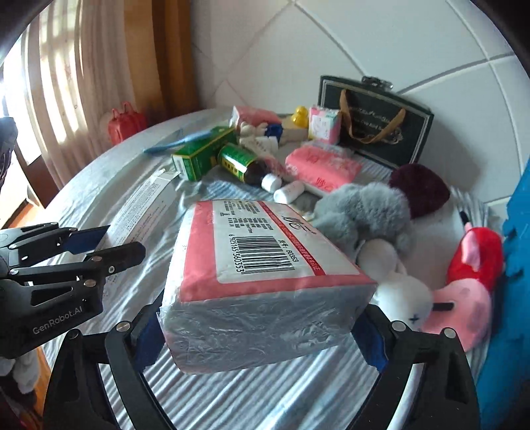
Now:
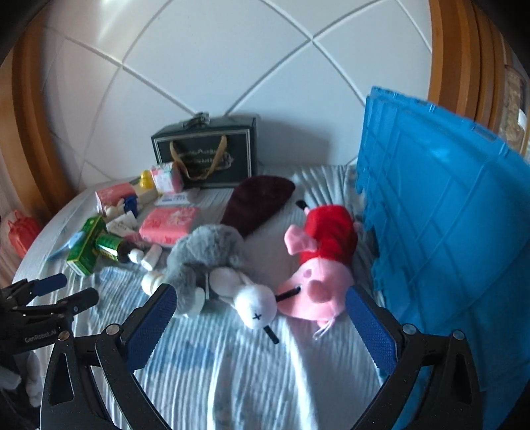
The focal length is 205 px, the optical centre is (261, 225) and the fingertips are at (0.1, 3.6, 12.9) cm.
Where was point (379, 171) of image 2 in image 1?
out of view
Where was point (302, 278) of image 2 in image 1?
[457, 294]
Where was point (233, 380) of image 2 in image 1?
[330, 385]
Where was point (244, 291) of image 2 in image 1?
[403, 281]
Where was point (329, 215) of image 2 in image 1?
[492, 241]
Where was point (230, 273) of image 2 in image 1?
[393, 252]
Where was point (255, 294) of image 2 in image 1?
[417, 289]
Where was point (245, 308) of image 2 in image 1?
[400, 302]
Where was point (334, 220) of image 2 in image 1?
[496, 249]
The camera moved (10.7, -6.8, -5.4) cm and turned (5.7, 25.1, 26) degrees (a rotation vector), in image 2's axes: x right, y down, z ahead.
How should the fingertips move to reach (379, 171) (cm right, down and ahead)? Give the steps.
In image 1: out of view, so can't triangulate
Estimated depth ≈ 27.1 cm
Right of the camera ≈ 18.3 cm
Down from the camera ≈ -8.4 cm
From the fingertips = (right, down, depth) − fingertips = (18.3, -8.4, 27.1) − (0.1, 3.6, 12.9) = (18.2, -12.0, 14.2) cm
Between the fingers? no
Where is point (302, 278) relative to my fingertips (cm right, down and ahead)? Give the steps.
In image 1: (457, 294)
Lens distortion: too large to triangulate
Estimated depth ≈ 27.9 cm
Right of the camera ≈ 5.8 cm
Down from the camera ≈ 7.4 cm
From the fingertips = (right, down, depth) − fingertips = (5.8, 7.4, 27.9) − (0.1, 3.6, 12.9) = (5.7, 3.8, 15.0) cm
Between the fingers? no
